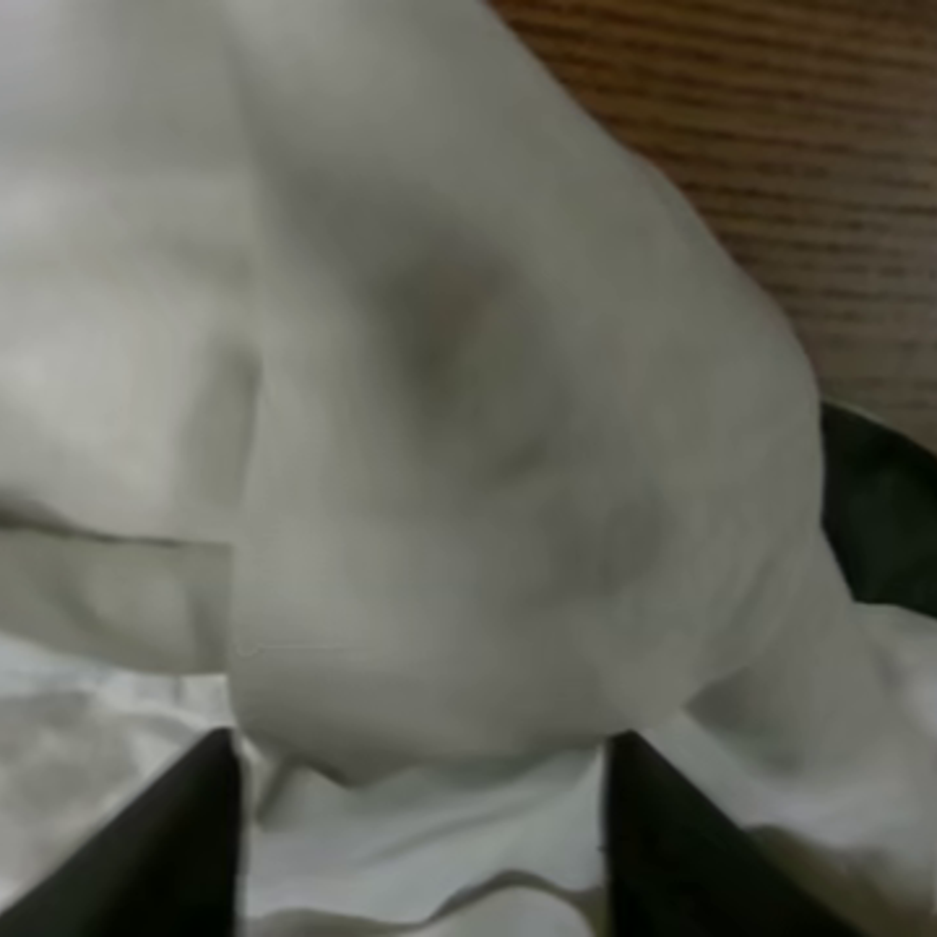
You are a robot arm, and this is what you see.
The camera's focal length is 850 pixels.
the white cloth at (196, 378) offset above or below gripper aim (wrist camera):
3.7 cm up
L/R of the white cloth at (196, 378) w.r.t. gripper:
left
